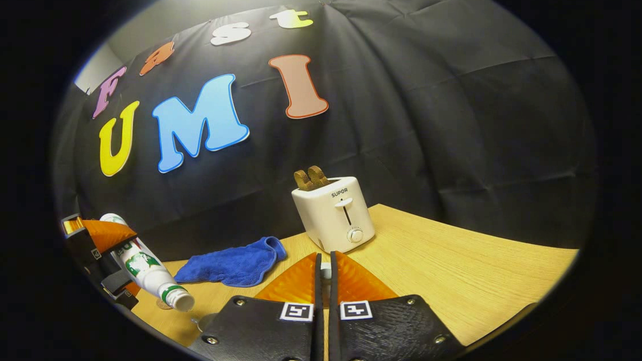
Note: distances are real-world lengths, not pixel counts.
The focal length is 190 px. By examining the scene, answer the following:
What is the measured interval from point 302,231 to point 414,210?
400 millimetres

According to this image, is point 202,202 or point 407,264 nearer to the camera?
point 407,264

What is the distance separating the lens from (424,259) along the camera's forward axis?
0.783 ft

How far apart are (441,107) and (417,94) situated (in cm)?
9.4

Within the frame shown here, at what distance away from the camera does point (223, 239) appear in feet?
1.741

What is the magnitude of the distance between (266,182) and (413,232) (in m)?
0.456

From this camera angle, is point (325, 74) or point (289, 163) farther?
point (325, 74)

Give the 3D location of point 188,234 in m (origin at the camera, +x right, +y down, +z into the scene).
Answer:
(-0.465, 0.219, 0.495)

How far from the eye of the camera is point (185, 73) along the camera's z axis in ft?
1.552

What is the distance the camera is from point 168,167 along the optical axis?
46.6 centimetres

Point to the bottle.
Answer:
(144, 265)

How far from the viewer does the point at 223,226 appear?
1.745 feet

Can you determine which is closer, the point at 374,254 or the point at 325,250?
the point at 374,254

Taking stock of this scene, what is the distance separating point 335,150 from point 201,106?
533 mm

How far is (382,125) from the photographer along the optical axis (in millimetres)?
611

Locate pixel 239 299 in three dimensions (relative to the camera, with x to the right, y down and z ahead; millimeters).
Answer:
(-40, 67, 65)

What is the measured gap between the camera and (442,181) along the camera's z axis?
0.466 metres

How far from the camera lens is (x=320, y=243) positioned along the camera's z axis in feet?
1.279
